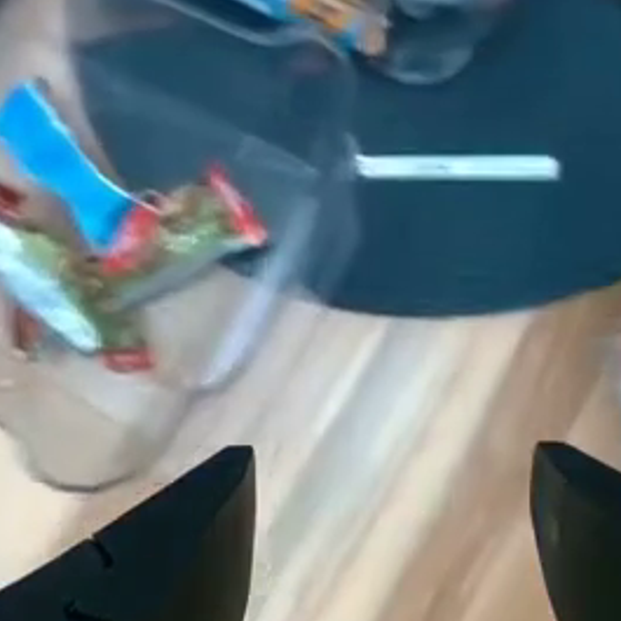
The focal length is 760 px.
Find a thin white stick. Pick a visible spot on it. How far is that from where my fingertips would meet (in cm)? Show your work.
Where the fingertips would meet: pixel (399, 483), depth ~ 11.0 cm
Thin white stick: pixel (453, 167), depth ~ 34.2 cm
Ahead = object depth - fingertip depth = 34.2 - 11.0 = 23.2 cm
Right of the fingertips ~ 4.6 cm
Down from the fingertips ~ -10.1 cm
Total distance = sqrt(ahead**2 + right**2 + down**2) = sqrt(23.2**2 + 4.6**2 + (-10.1)**2) = 25.7 cm
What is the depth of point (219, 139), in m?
0.363
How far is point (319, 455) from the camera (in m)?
0.328
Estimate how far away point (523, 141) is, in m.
0.339
